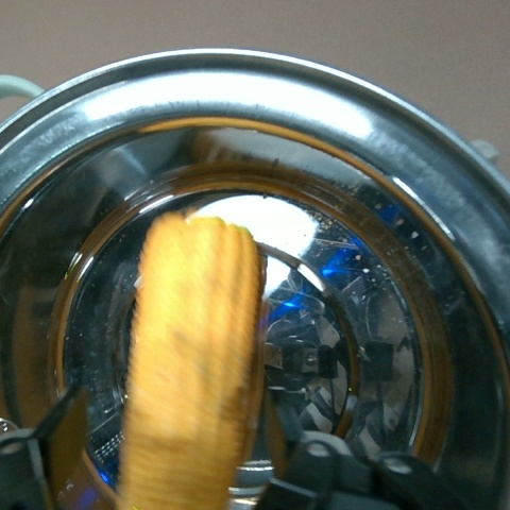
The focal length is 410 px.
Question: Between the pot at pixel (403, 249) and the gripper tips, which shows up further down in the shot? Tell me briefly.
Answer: The gripper tips are further down in the shot.

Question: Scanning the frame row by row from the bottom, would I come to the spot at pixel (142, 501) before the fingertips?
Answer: Yes.

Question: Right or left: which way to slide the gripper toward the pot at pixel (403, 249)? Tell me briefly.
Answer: To grasp the pot at pixel (403, 249), the jaws have to slide right.

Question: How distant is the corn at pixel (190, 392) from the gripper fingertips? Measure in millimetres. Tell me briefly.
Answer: From the end effector fingertips to the corn at pixel (190, 392) it is 18 millimetres.

